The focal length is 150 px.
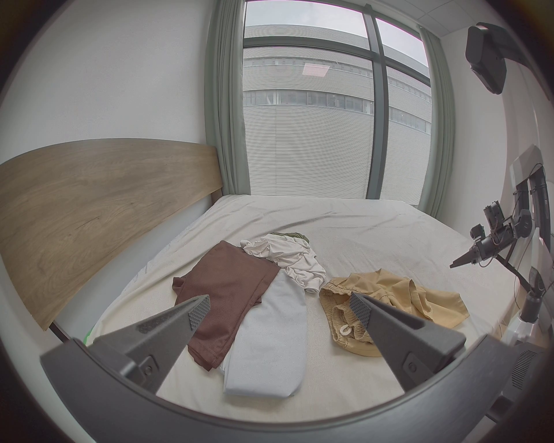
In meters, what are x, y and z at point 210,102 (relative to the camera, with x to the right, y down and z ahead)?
(-0.588, -1.058, 1.036)

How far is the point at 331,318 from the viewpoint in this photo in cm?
32.0

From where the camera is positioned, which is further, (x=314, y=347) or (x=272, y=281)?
(x=272, y=281)

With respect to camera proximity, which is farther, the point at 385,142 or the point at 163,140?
the point at 385,142

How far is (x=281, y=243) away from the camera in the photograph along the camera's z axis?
56.1 cm

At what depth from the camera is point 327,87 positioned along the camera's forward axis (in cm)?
111.4

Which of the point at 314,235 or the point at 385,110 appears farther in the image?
the point at 385,110

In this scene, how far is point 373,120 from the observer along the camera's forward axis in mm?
1220

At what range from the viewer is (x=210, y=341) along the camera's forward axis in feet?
0.777

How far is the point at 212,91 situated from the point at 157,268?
1434 mm

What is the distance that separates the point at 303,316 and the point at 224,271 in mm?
239

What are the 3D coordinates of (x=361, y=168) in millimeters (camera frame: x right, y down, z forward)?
(905, -574, 1423)

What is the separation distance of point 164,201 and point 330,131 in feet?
4.912

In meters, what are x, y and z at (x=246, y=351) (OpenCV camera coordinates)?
(-0.057, 0.249, 0.229)

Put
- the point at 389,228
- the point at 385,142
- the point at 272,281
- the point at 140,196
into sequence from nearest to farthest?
the point at 272,281 → the point at 140,196 → the point at 389,228 → the point at 385,142

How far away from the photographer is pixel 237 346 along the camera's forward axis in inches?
9.27

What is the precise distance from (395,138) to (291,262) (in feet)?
5.640

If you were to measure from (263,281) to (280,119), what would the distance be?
56.17 inches

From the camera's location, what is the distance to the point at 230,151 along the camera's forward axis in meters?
1.224

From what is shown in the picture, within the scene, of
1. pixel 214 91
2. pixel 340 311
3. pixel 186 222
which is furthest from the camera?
pixel 214 91

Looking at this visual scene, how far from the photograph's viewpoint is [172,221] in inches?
28.44

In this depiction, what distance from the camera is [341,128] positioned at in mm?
1274

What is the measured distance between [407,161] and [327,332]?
189.8 cm
